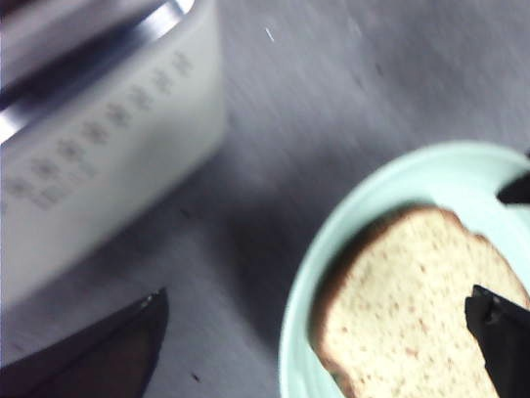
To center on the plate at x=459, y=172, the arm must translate right.
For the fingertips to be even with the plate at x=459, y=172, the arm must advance 8.8 centimetres.
